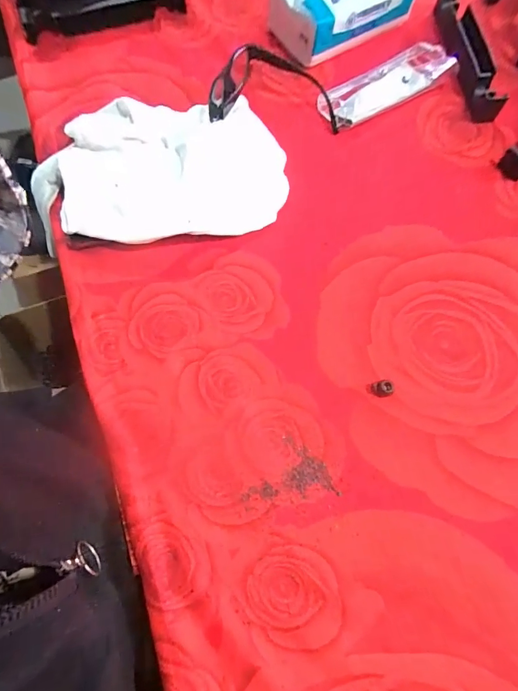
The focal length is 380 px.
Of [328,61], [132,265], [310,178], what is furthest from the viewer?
[328,61]

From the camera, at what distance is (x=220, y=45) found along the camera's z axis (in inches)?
20.19

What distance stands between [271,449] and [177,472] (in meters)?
0.082

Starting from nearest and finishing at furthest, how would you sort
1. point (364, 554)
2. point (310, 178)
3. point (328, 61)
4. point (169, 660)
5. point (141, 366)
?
point (169, 660), point (364, 554), point (141, 366), point (310, 178), point (328, 61)

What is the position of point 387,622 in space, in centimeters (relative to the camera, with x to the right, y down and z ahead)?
(9.7, 21.1, 27.4)

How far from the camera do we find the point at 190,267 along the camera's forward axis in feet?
1.271

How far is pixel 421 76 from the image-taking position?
0.476m

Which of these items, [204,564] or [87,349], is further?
[87,349]

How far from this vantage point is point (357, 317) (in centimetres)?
37.8

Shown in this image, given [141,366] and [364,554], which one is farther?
[141,366]

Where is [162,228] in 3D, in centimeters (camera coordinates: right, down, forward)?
(-9.2, -10.8, 37.2)

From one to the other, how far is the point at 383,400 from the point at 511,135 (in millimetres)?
347

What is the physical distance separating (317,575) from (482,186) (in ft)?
1.389

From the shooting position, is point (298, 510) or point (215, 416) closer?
point (298, 510)

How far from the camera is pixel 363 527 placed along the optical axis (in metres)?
0.299

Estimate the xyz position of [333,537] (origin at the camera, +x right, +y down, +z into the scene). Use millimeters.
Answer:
(59, 155, 294)

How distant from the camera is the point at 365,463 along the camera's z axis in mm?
323

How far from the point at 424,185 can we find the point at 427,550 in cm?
36.0

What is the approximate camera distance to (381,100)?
461mm

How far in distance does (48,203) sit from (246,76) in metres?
0.273

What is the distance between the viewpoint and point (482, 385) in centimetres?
35.2

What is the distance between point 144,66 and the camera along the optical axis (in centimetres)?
49.2

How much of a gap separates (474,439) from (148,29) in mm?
601
